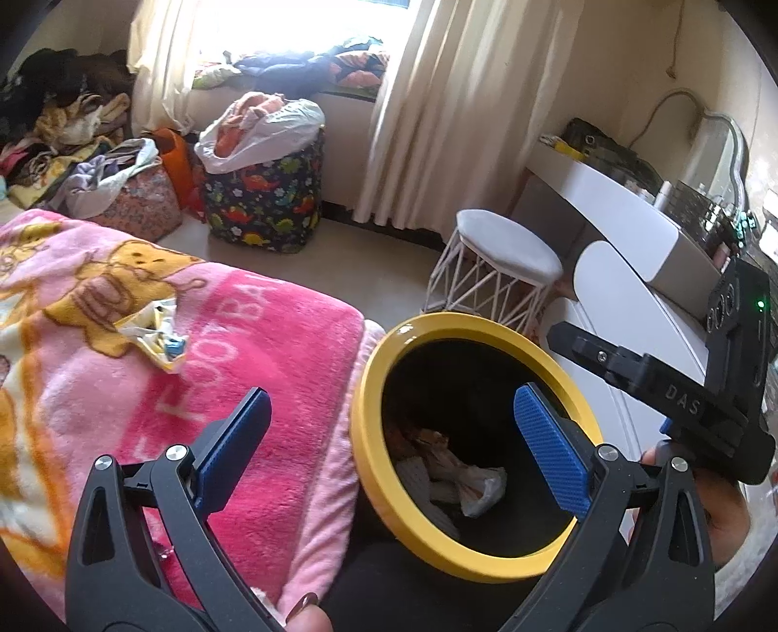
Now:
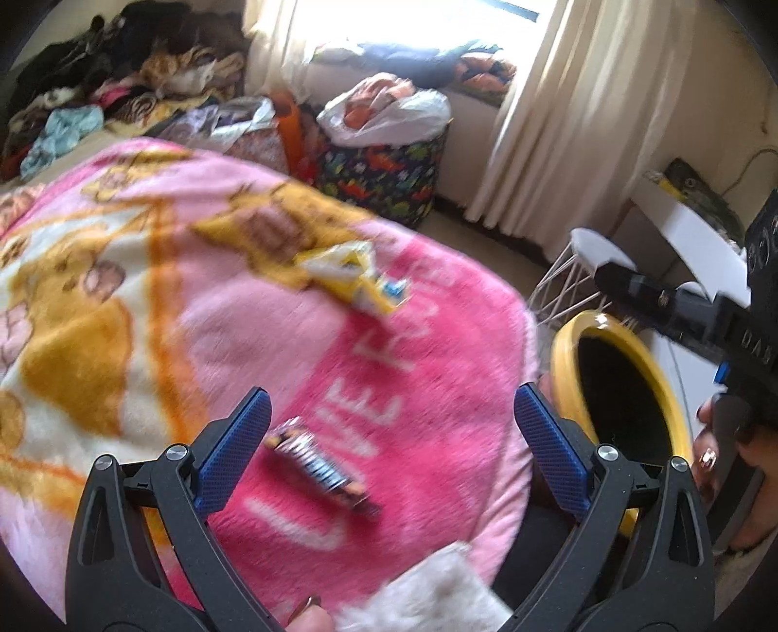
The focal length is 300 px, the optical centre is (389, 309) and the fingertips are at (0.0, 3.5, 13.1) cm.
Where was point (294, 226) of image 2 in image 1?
[117, 291]
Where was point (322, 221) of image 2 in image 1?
[142, 280]
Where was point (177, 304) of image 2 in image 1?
[39, 387]
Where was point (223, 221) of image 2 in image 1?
[65, 299]
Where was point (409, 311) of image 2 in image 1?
[202, 359]
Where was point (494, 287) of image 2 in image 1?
[312, 309]
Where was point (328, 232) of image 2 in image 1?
[144, 290]
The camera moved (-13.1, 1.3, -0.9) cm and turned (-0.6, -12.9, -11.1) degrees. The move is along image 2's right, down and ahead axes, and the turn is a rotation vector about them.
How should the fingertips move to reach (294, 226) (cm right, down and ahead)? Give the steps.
Same point in image 1: (117, 291)
Lens distortion: too large to triangulate
Depth by eye ≈ 29.2 cm
Right of the camera ≈ -9.8 cm
Down from the camera ≈ -8.6 cm
From the fingertips = (right, down, depth) − fingertips = (-9.8, -8.6, 29.2) − (0.0, 3.5, 13.1) = (-9.8, -12.1, 16.1) cm
Would closing now pinch that exact spot? no
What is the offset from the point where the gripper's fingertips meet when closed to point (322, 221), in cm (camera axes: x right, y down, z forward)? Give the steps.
Same point in image 1: (142, 280)
Lens distortion: too large to triangulate
Depth by eye ≈ 31.1 cm
Right of the camera ≈ -7.2 cm
Down from the camera ≈ -9.5 cm
From the fingertips = (right, down, depth) − fingertips = (-7.2, -9.5, 31.1) − (0.0, 3.5, 13.1) = (-7.2, -13.0, 18.0) cm
Would closing now pinch that exact spot? no
